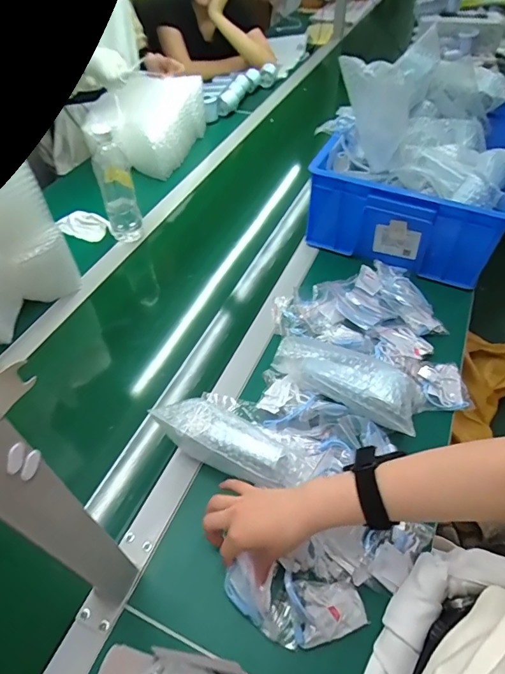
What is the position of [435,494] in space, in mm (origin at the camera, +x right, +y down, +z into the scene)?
(161, 139, 376)

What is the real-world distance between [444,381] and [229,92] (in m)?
1.026

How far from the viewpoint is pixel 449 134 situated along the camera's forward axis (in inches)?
32.07

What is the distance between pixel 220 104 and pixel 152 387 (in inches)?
32.65

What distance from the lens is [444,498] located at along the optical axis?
0.373 m

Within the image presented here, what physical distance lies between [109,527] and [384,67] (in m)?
0.731

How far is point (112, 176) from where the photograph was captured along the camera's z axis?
811 mm

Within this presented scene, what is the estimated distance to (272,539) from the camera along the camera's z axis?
16.58 inches

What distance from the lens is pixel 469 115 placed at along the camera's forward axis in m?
0.892

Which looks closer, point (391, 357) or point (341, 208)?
point (391, 357)

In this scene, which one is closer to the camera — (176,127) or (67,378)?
(67,378)

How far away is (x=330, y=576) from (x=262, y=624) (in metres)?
0.088

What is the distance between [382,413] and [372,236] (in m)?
0.374

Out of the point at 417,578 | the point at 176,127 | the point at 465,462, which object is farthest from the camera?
the point at 176,127

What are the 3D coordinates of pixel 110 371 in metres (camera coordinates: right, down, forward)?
(-0.336, 0.081, 1.011)

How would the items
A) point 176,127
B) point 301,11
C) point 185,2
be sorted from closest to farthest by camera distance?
point 176,127
point 185,2
point 301,11

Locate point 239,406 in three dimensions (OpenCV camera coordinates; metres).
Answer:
(-0.019, 0.102, 0.627)

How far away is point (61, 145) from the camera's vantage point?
1126 mm

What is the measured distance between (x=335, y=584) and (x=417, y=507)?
0.499 ft

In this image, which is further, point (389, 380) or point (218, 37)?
point (218, 37)

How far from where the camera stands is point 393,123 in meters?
0.720

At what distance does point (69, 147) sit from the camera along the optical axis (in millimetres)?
1130

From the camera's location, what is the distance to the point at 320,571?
1.569 ft
